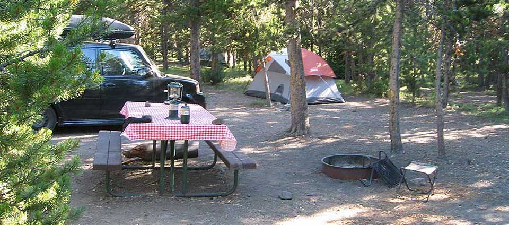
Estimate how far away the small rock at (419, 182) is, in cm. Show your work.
Endpoints: (411, 180), (427, 182)
Physical size ≈ 20.9 cm
Size in pixels = sqrt((427 - 411)^2 + (182 - 180)^2) = 16 px
Focal length ≈ 530 px
Distance = focal length * physical size / size in pixels = 530 * 20.9 / 16 = 692.3 cm
